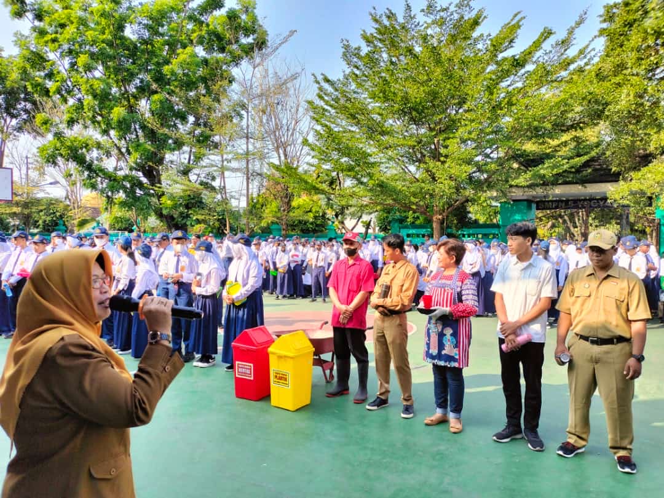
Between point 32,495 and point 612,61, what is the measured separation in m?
16.4

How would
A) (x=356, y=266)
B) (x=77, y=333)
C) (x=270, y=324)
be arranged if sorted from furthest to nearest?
(x=270, y=324) → (x=356, y=266) → (x=77, y=333)

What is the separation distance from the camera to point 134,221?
2906 centimetres

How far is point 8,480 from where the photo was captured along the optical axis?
1.62 metres

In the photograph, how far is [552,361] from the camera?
277 inches

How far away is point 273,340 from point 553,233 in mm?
30479

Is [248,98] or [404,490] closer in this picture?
[404,490]

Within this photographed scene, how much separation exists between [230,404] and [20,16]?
96.9 feet

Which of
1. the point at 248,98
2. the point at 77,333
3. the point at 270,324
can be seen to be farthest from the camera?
the point at 248,98

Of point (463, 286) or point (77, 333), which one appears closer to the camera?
point (77, 333)

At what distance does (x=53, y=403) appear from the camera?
156 cm

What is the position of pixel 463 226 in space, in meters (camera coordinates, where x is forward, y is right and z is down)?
(24.52, 6.88, -1.18)

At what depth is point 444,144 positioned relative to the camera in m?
20.5

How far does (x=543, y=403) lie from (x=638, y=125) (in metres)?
13.1

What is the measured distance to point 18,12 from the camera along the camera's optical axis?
25422 mm

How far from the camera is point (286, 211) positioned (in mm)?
24688

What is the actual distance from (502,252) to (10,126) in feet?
111

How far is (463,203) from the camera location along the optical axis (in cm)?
2295

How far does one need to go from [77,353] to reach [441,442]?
11.8 feet

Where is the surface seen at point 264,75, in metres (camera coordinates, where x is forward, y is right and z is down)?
(22.20, -3.20, -8.22)

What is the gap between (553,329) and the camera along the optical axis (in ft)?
32.7

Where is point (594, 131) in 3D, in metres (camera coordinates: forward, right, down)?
(20.95, 11.75, -5.27)

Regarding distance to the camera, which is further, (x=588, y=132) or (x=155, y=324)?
(x=588, y=132)
